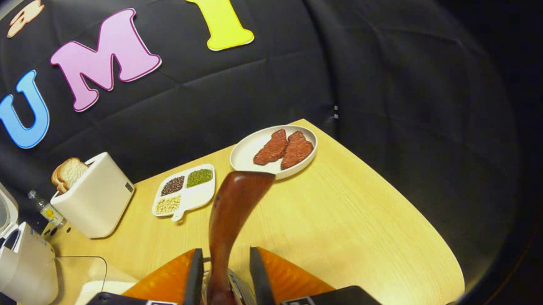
Prompt: Which of the toaster seen at 93,195 and the wooden table seen at 351,226 is at the greater distance from the camera?
Response: the toaster

Prompt: Which of the surface at 306,94 and the surface at 69,205 is at the greater distance from the camera?
Response: the surface at 306,94

Prompt: Which of the surface at 200,58 and the surface at 342,168 is at the greater distance from the camera?
Response: the surface at 200,58

Prompt: Which of the surface at 284,241 and the surface at 270,103 is at the greater distance from the camera?
Response: the surface at 270,103

Prompt: What is the depth value of the surface at 92,66? [mm]
Response: approx. 381 mm

Prompt: How far are the surface at 69,205 and the toaster seen at 93,195 from each other? [mm]
Response: approx. 68 mm

Prompt: The wooden table seen at 351,226 to the surface at 200,58, how far? [mm]
Response: approx. 595 mm

